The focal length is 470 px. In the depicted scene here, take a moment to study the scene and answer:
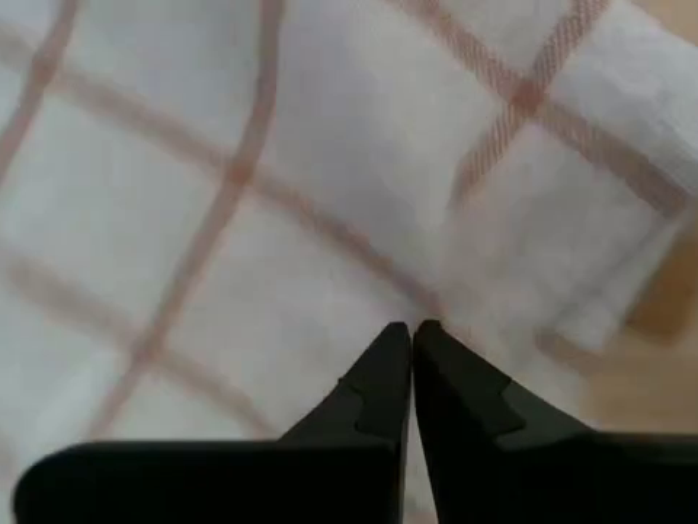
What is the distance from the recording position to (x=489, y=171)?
0.116 metres

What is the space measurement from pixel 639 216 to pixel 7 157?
0.166 metres

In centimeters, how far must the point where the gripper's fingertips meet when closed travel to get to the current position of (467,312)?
1.8

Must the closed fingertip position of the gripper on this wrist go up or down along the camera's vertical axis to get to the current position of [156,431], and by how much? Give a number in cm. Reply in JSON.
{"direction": "down", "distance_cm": 2.8}

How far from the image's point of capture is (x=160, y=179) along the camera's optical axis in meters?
0.129

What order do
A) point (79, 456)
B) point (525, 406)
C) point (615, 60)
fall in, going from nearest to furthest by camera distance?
point (79, 456)
point (525, 406)
point (615, 60)

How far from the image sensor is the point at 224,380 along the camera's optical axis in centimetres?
12.8

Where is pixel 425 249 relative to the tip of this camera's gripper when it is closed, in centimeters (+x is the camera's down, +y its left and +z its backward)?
(-2.2, -0.4, -0.9)

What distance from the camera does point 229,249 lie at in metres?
0.128

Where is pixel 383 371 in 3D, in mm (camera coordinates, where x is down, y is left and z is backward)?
(18, -6, -76)

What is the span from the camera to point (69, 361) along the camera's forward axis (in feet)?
0.435

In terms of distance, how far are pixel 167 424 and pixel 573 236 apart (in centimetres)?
11.7

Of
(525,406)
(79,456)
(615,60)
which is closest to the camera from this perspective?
(79,456)

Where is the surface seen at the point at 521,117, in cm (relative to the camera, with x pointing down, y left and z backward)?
(-3.6, -4.2, -11.3)

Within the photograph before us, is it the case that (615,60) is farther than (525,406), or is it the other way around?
(615,60)

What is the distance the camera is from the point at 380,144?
0.118 meters

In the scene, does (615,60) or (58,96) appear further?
(58,96)

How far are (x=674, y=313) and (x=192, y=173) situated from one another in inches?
5.08

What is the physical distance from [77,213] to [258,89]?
0.060 metres

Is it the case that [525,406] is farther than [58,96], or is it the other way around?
[58,96]

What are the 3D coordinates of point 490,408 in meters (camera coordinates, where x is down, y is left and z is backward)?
(0.020, -0.020, -0.064)

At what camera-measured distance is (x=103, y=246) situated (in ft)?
0.429

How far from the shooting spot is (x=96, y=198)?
0.131 metres

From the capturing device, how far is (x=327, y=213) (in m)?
0.123

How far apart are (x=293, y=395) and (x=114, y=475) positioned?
0.095m

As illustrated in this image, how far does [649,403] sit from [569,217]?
0.172 ft

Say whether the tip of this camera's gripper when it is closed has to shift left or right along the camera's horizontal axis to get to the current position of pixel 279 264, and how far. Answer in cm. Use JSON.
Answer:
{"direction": "left", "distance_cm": 3.4}
